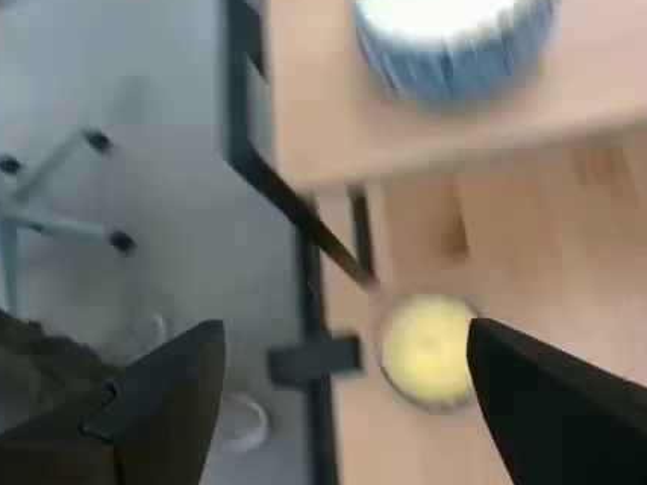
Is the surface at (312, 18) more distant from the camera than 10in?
nope
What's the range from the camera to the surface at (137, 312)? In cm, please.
About 133.3cm.
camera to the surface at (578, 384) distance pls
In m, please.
Estimated at 0.074m.
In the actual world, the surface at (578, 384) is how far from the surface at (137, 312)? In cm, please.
Just about 138.7cm.
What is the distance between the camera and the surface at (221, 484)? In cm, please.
Around 115.7cm.
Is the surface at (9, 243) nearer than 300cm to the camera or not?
yep
